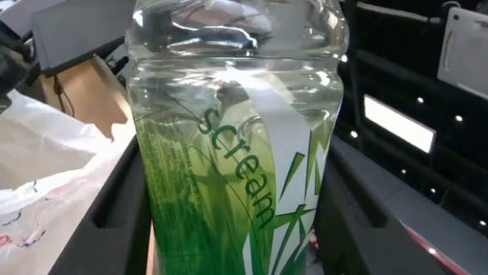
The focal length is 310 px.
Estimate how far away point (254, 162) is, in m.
0.08
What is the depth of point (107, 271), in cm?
6.7
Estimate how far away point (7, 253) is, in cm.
24.5
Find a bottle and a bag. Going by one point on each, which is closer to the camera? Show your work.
Bottle: at (251, 100), depth ~ 7.6 cm
Bag: at (0, 198), depth ~ 24.0 cm
Depths: 7.6 < 24.0
Closer to the camera: bottle
